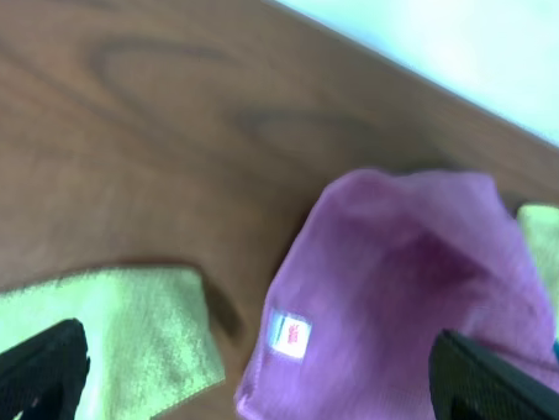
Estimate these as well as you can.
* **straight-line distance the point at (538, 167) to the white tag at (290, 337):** 27.7cm
